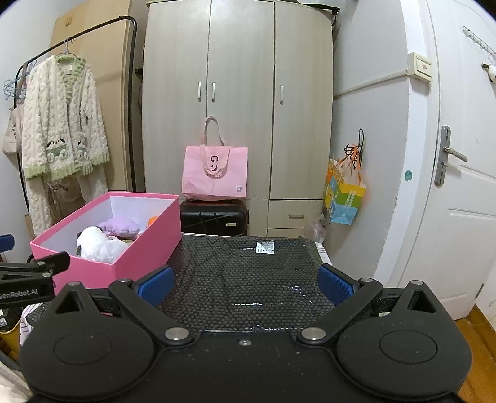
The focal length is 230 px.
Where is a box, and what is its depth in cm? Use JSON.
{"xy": [154, 246], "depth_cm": 38.6}
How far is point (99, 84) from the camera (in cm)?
103.6
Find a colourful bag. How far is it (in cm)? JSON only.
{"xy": [345, 188], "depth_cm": 88.1}
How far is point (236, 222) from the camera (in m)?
1.10
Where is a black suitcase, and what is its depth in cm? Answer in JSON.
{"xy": [223, 217], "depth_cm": 108.1}
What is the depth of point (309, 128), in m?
1.19
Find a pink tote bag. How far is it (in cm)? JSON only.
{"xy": [214, 172], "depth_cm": 110.7}
